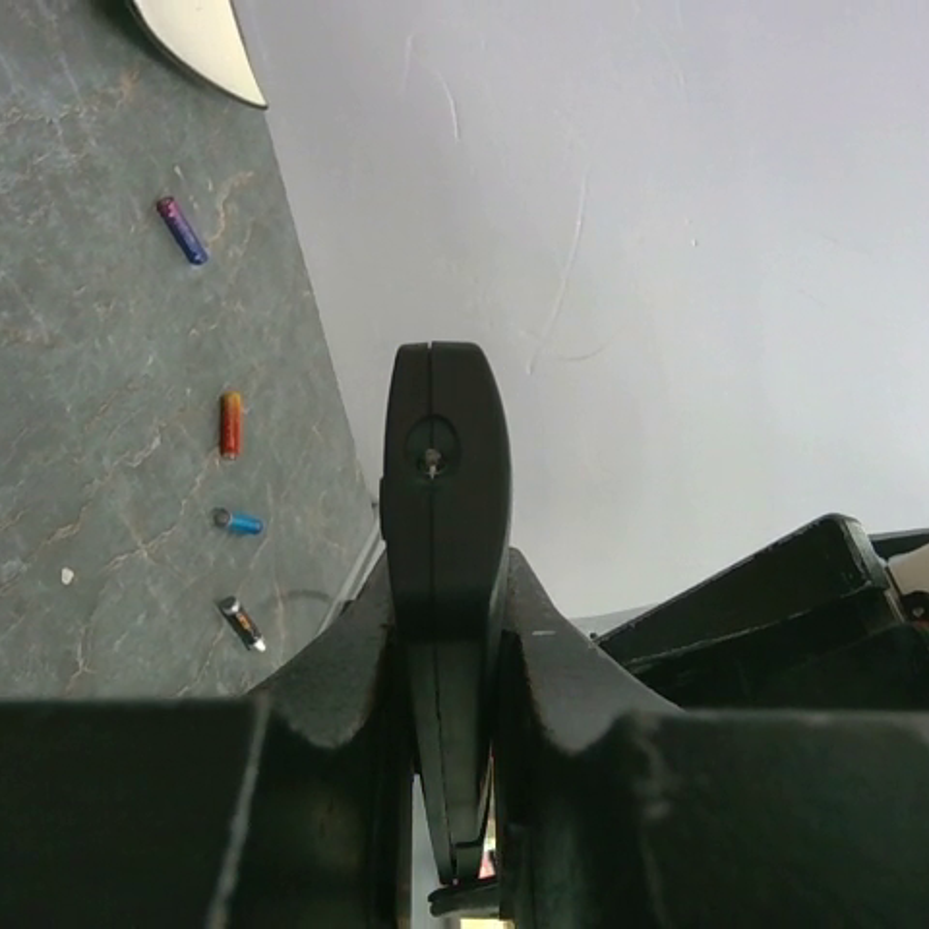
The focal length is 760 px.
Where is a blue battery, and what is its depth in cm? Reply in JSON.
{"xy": [182, 233], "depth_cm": 44.8}
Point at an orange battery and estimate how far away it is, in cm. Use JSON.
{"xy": [231, 401], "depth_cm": 46.9}
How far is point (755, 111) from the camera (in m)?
0.695
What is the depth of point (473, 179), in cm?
72.2
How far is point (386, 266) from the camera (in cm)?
74.4
